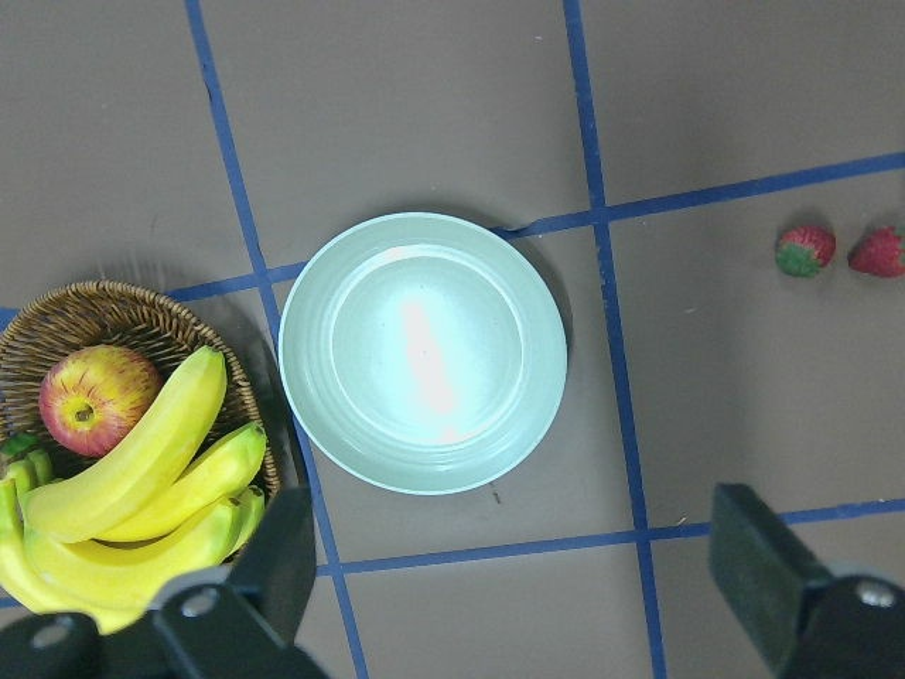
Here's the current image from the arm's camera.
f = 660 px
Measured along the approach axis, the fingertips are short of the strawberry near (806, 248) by 10.1 inches.
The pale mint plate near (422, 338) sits 12.0 inches from the gripper's fingertips.
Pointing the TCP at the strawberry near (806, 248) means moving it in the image up.
